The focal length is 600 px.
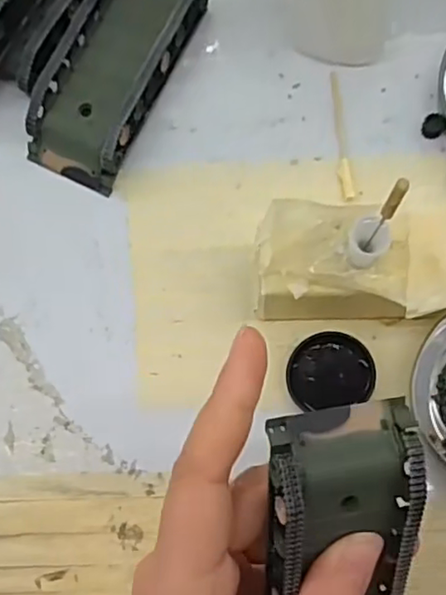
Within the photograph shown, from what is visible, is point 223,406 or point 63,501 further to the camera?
point 63,501

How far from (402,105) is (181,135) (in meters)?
0.097

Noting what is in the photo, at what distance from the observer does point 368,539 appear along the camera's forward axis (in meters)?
0.170

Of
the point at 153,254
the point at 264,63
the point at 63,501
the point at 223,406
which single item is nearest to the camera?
the point at 223,406

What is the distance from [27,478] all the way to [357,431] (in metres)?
0.154

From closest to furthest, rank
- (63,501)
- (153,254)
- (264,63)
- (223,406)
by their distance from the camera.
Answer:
(223,406) → (63,501) → (153,254) → (264,63)

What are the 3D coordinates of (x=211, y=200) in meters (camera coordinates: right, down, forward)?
(-0.005, -0.039, 0.287)

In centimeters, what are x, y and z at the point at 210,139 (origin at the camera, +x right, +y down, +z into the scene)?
(-0.6, -6.6, 29.8)

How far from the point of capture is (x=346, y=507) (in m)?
0.168

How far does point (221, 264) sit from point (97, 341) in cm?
6.4

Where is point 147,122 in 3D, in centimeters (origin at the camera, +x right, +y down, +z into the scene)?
(-3.5, -7.4, 30.4)

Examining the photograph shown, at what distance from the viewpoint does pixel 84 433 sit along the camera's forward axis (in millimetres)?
256

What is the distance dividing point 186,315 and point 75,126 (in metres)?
0.095

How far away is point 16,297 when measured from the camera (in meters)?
0.280

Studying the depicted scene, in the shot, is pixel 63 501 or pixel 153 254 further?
pixel 153 254

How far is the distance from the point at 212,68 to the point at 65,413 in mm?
172

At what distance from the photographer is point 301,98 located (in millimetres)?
301

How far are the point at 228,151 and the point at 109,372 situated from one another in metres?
0.112

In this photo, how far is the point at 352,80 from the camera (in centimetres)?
30.1

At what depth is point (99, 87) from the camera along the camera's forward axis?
0.966 ft

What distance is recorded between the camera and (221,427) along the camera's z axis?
0.546ft

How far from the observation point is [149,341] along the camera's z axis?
0.880 feet
